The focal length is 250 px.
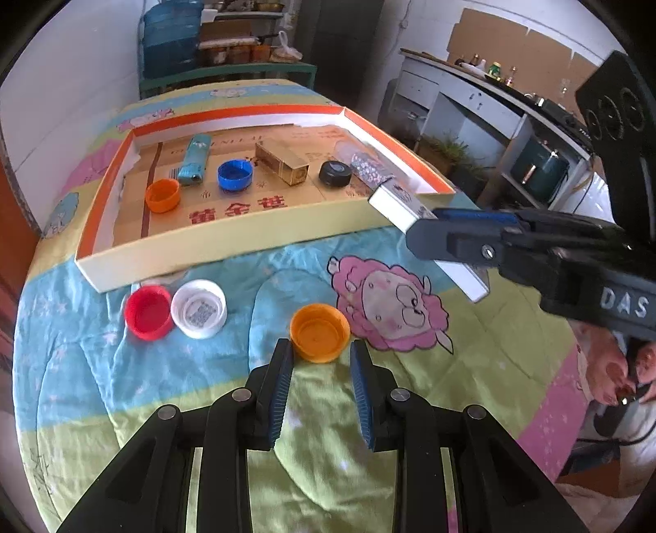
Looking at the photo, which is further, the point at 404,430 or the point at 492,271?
the point at 492,271

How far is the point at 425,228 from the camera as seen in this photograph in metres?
0.103

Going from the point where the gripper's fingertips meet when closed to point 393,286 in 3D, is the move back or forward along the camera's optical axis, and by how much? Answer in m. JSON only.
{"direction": "forward", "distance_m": 0.033}

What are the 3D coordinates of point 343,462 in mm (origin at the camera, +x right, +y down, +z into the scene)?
(9, 84, 96)

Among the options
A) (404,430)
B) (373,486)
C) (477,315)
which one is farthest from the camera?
(477,315)

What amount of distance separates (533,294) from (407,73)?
1.552 meters

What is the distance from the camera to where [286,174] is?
20.2 centimetres

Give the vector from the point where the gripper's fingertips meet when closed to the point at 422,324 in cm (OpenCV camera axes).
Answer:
(6.2, -0.7, 1.9)

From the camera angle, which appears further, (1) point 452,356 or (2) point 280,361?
(1) point 452,356

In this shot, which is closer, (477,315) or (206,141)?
(477,315)

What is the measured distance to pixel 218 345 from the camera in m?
0.120

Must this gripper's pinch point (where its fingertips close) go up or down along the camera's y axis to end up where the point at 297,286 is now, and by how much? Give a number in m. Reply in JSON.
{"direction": "up", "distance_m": 0.032}

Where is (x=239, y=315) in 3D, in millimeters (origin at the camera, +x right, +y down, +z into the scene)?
(-46, 19, 133)

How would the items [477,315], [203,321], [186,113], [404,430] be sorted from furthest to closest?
1. [186,113]
2. [477,315]
3. [203,321]
4. [404,430]

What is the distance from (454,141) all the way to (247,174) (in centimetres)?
156.6

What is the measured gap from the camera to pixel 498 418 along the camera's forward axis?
116mm

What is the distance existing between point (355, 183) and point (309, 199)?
0.188 ft

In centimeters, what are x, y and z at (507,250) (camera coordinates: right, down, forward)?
(6.8, -1.1, 7.5)

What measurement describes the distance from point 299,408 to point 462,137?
5.620 feet

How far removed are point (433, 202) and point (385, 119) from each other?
165.3 centimetres

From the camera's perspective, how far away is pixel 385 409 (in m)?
0.072

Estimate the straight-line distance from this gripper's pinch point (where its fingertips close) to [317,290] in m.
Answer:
0.036

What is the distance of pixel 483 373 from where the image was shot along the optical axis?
134 mm

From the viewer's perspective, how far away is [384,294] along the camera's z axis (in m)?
0.159

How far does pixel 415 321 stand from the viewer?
15.0 cm

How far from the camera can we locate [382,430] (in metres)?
0.064

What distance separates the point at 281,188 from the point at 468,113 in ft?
5.214
